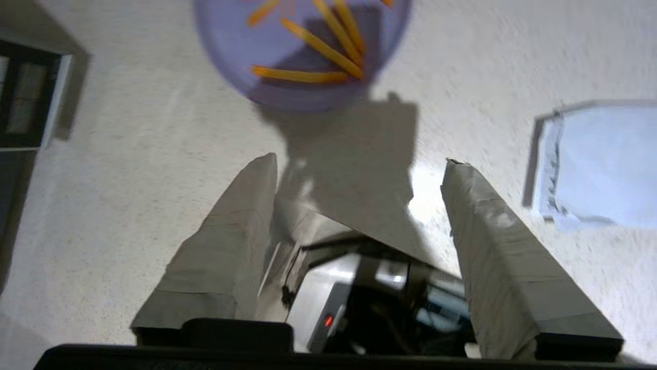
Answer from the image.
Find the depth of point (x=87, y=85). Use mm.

Roughly 364 millimeters

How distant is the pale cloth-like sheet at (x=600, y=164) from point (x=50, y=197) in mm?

Roughly 567 millimeters

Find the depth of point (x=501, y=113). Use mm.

Roughly 309 millimeters

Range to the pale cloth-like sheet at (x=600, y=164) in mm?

Roughly 279 millimeters

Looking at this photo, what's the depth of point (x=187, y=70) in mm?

Roughly 347 millimeters

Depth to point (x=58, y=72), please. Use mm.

Roughly 319 millimeters

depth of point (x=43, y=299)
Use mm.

Roughly 399 millimeters

